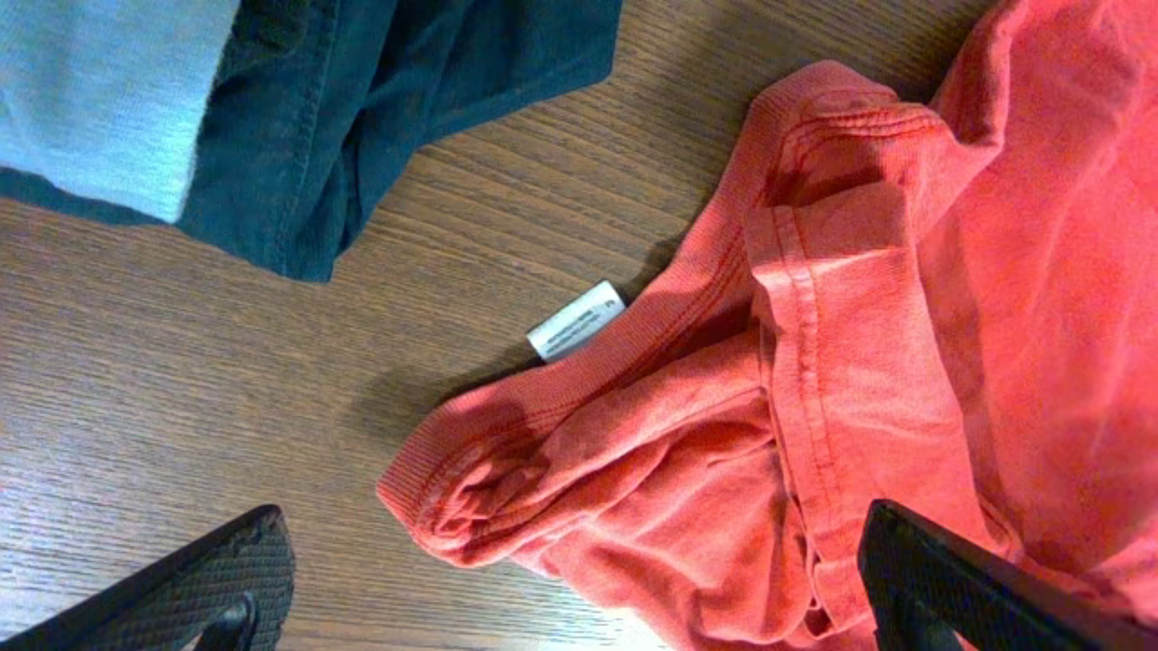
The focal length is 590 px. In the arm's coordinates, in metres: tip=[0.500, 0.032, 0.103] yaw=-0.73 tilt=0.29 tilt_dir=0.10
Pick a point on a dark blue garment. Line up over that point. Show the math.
Dark blue garment: at (417, 109)
Going straight down, the gripper lands at: (517, 349)
Gap right in the image ≈ -0.026 m
Gap up in the image ≈ 0.073 m
Image right, in the arm's axes = (cos(yaw), sin(yaw)) = (cos(-0.73), sin(-0.73)) = (0.745, -0.667)
Image up, in the arm's axes = (-sin(yaw), cos(yaw)) = (0.667, 0.745)
Move = gap right × image right + gap up × image up = -0.026 × (0.745, -0.667) + 0.073 × (0.667, 0.745) = (0.029, 0.072) m
New position = tip + move = (0.500, 0.032) + (0.029, 0.072) = (0.529, 0.104) m
Length of the move = √(0.029² + 0.072²) = 0.078 m
Lined up already (within 0.02 m)? 0.078 ≥ 0.02, so no
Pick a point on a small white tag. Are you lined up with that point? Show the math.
Small white tag: at (578, 320)
Going straight down, the gripper lands at: (517, 349)
Gap right in the image ≈ 0.020 m
Gap up in the image ≈ 0.009 m
Image right, in the arm's axes = (cos(yaw), sin(yaw)) = (cos(-0.73), sin(-0.73)) = (0.745, -0.667)
Image up, in the arm's axes = (-sin(yaw), cos(yaw)) = (0.667, 0.745)
Move = gap right × image right + gap up × image up = 0.020 × (0.745, -0.667) + 0.009 × (0.667, 0.745) = (0.021, -0.007) m
New position = tip + move = (0.500, 0.032) + (0.021, -0.007) = (0.521, 0.025) m
Length of the move = √(0.021² + (-0.007)²) = 0.022 m
Lined up (within 0.02 m)? 0.022 ≥ 0.02, so no
